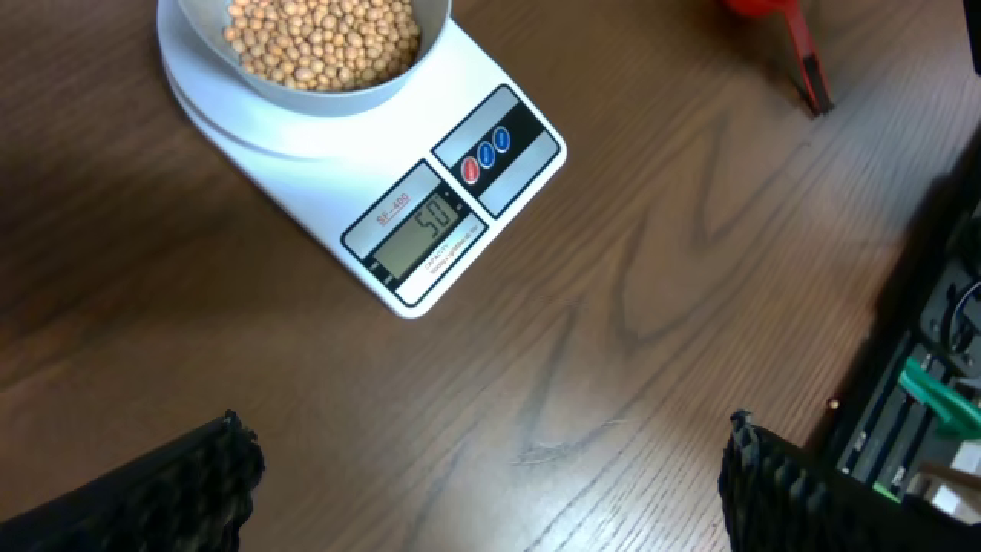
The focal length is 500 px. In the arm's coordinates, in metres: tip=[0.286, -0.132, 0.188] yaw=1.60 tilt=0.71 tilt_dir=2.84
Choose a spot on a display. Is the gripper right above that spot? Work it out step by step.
Display: pixel (431, 221)
Where the gripper would land: (400, 404)
Offset right in the image ≈ 0.011 m
Offset up in the image ≈ 0.102 m
Image right, in the arm's axes = (cos(yaw), sin(yaw)) = (cos(1.60), sin(1.60)) = (-0.029, 1.000)
Image up, in the arm's axes = (-sin(yaw), cos(yaw)) = (-1.000, -0.029)
Move = offset right × image right + offset up × image up = 0.011 × (-0.029, 1.000) + 0.102 × (-1.000, -0.029) = (-0.102, 0.008) m
Target = tip + move = (0.286, -0.132) + (-0.102, 0.008) = (0.184, -0.124) m
Length of the move = √((-0.102)² + 0.008²) = 0.102 m
Lined up (within 0.02 m)? 0.102 ≥ 0.02, so no
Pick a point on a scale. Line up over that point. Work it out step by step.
Scale: pixel (406, 178)
Where the gripper would land: (400, 404)
Offset right in the image ≈ -0.004 m
Offset up in the image ≈ 0.124 m
Image right, in the arm's axes = (cos(yaw), sin(yaw)) = (cos(1.60), sin(1.60)) = (-0.029, 1.000)
Image up, in the arm's axes = (-sin(yaw), cos(yaw)) = (-1.000, -0.029)
Move = offset right × image right + offset up × image up = -0.004 × (-0.029, 1.000) + 0.124 × (-1.000, -0.029) = (-0.124, -0.008) m
Target = tip + move = (0.286, -0.132) + (-0.124, -0.008) = (0.162, -0.140) m
Length of the move = √((-0.124)² + (-0.008)²) = 0.124 m
Already lined up (within 0.02 m)? 0.124 ≥ 0.02, so no
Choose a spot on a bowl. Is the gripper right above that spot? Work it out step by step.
Bowl: pixel (342, 100)
Where the gripper would land: (400, 404)
Offset right in the image ≈ -0.039 m
Offset up in the image ≈ 0.134 m
Image right, in the arm's axes = (cos(yaw), sin(yaw)) = (cos(1.60), sin(1.60)) = (-0.029, 1.000)
Image up, in the arm's axes = (-sin(yaw), cos(yaw)) = (-1.000, -0.029)
Move = offset right × image right + offset up × image up = -0.039 × (-0.029, 1.000) + 0.134 × (-1.000, -0.029) = (-0.133, -0.043) m
Target = tip + move = (0.286, -0.132) + (-0.133, -0.043) = (0.153, -0.175) m
Length of the move = √((-0.133)² + (-0.043)²) = 0.140 m
Lined up (within 0.02 m)? 0.140 ≥ 0.02, so no
